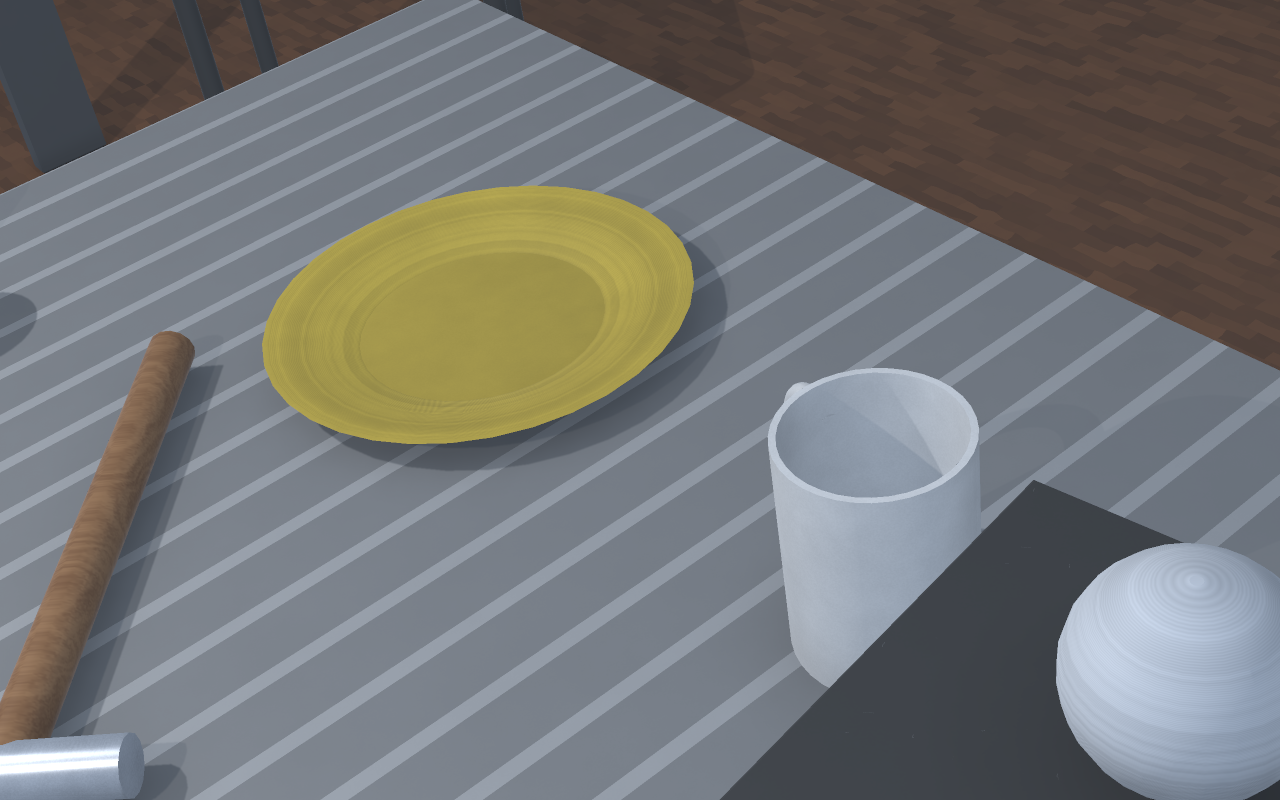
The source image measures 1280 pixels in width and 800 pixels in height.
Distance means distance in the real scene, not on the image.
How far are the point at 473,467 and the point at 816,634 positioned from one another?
227mm

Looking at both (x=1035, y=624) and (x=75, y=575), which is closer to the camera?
(x=1035, y=624)

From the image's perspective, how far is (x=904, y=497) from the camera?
0.64 metres

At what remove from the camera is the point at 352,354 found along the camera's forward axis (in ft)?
3.07

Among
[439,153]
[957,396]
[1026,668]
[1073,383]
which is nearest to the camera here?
[1026,668]

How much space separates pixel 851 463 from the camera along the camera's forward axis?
72.8 cm

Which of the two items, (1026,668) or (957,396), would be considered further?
(957,396)

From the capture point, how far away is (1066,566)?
45.3cm

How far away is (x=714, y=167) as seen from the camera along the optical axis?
104.7 cm

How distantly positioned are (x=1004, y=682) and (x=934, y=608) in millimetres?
30

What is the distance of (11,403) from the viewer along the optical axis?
954 millimetres

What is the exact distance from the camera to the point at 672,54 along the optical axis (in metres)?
2.73

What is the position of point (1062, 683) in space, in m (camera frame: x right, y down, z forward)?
(0.092, 0.062, 0.381)

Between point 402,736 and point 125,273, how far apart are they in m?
0.44

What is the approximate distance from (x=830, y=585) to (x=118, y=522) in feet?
1.17

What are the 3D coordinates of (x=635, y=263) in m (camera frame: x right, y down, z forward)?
(-0.002, -0.075, 0.958)

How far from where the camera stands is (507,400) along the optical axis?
34.76 inches
